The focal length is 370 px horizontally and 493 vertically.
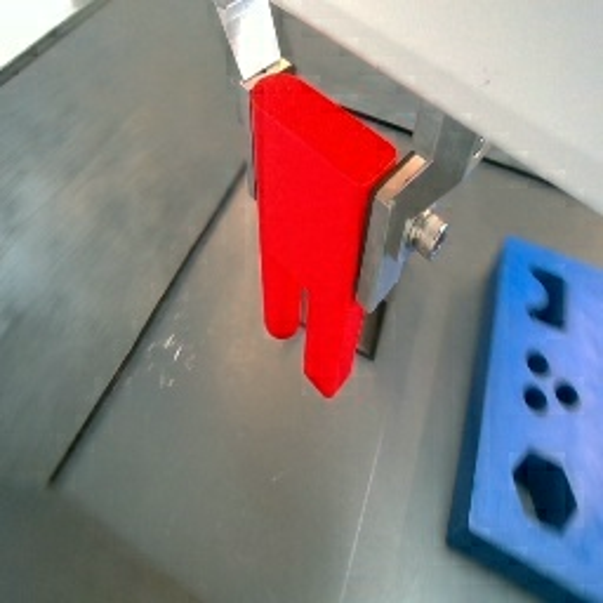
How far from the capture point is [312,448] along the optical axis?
32.9 centimetres

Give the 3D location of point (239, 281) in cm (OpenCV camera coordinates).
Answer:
(-6.2, -1.9, 41.6)

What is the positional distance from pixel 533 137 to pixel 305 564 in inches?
11.33

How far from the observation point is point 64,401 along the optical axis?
32.6cm

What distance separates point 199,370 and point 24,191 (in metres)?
0.198

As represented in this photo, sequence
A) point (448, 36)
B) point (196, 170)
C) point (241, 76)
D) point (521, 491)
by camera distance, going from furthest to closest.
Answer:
point (196, 170)
point (521, 491)
point (241, 76)
point (448, 36)

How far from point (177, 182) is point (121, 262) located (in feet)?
0.324

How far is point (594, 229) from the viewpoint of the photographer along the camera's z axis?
0.440m

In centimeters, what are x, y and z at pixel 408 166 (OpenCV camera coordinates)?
(3.2, -2.9, 10.3)

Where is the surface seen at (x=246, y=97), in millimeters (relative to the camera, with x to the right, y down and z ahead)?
(-17, -53, 127)

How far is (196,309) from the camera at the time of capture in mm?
400

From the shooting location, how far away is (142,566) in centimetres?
28.2

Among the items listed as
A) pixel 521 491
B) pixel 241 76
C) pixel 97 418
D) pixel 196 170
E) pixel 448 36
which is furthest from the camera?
pixel 196 170

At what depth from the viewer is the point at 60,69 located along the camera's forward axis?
0.365 m

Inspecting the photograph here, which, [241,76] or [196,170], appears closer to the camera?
[241,76]

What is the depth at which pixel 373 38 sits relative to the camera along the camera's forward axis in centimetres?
7.7

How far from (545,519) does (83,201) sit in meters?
0.454

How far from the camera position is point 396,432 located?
33.4 cm

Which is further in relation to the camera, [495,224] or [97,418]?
[495,224]

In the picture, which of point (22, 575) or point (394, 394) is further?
point (394, 394)

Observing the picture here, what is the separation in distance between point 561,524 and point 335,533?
16.3cm

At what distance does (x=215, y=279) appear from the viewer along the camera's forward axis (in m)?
0.417
